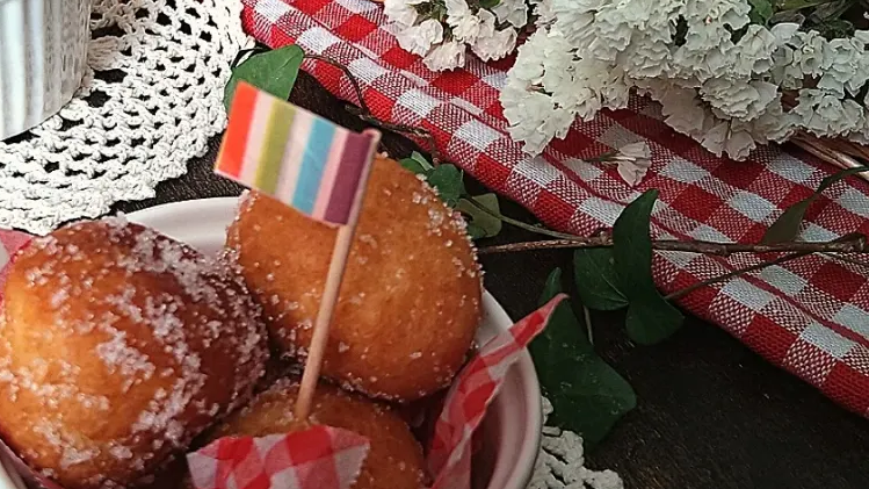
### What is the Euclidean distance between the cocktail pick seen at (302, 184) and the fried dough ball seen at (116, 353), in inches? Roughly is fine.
2 in

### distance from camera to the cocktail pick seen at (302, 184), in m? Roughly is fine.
0.28 m

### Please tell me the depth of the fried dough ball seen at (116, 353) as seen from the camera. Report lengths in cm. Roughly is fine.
30 cm

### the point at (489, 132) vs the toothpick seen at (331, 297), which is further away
the point at (489, 132)

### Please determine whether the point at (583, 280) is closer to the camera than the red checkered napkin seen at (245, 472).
no

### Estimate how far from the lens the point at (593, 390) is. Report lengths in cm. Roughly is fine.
39 cm

